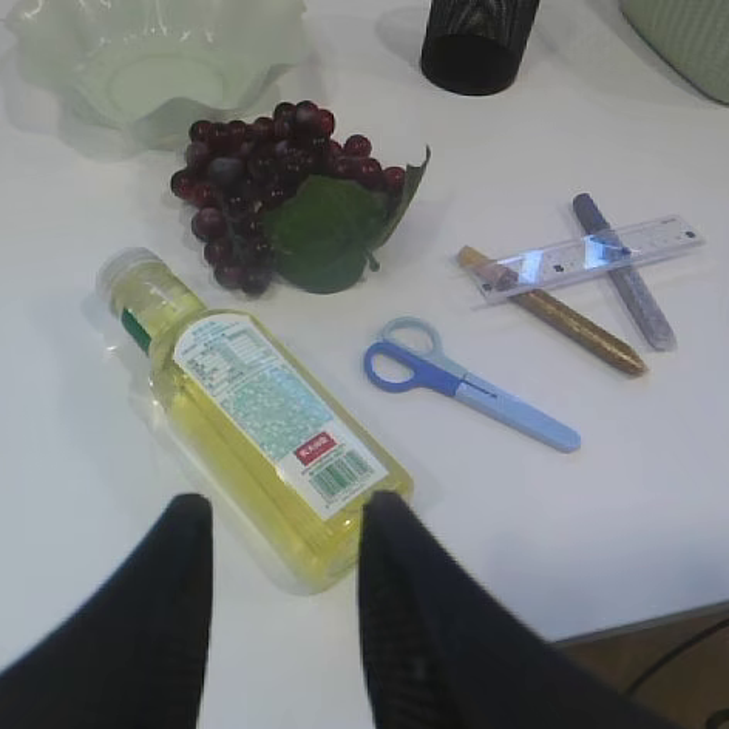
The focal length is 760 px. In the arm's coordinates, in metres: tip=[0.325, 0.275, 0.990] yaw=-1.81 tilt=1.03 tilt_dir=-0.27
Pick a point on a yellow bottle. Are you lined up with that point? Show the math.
Yellow bottle: pixel (249, 419)
Going straight down, the gripper lands: below the picture
Offset right in the picture ≈ -0.004 m
Offset up in the picture ≈ 0.134 m
Picture right, in the arm's axes = (cos(yaw), sin(yaw)) = (cos(-1.81), sin(-1.81)) = (-0.237, -0.972)
Picture up, in the arm's axes = (-sin(yaw), cos(yaw)) = (0.972, -0.237)
Move = offset right * picture right + offset up * picture up = -0.004 * (-0.237, -0.972) + 0.134 * (0.972, -0.237) = (0.131, -0.028) m
Goal = tip + move = (0.325, 0.275) + (0.131, -0.028) = (0.456, 0.247) m
Distance to move = sqrt(0.131^2 + (-0.028)^2) = 0.134 m
Lined up (within 0.02 m)? 0.134 >= 0.02, so no
